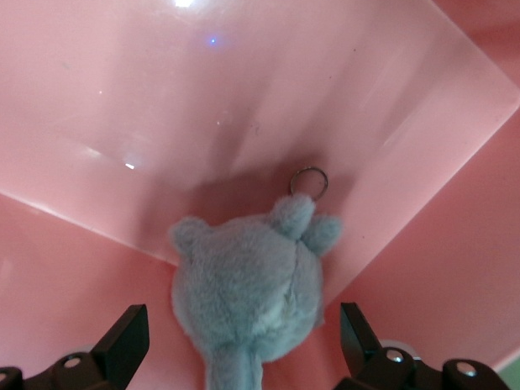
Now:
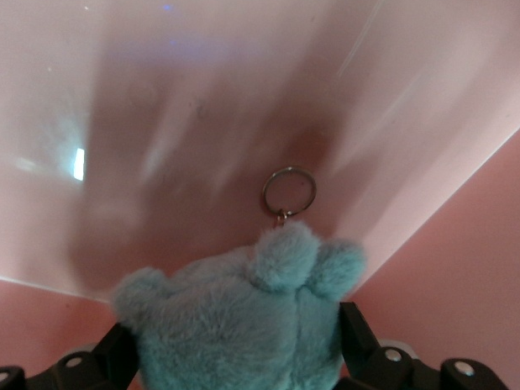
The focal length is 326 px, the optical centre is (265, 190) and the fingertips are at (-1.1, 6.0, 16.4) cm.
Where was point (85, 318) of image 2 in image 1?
[168, 275]
